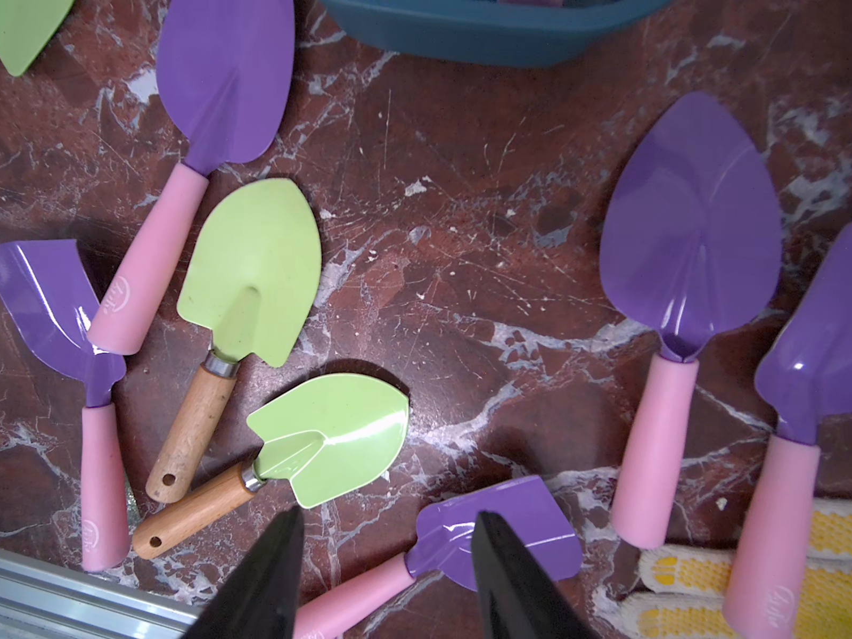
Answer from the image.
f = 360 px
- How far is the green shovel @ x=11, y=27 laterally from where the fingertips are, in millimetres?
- left by 205 mm
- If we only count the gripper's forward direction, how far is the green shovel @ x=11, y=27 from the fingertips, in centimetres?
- about 17.6 cm
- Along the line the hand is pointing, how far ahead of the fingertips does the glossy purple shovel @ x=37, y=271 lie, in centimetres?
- about 13.5 cm
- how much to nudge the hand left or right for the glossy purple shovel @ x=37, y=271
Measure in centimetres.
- left by 20.5 cm
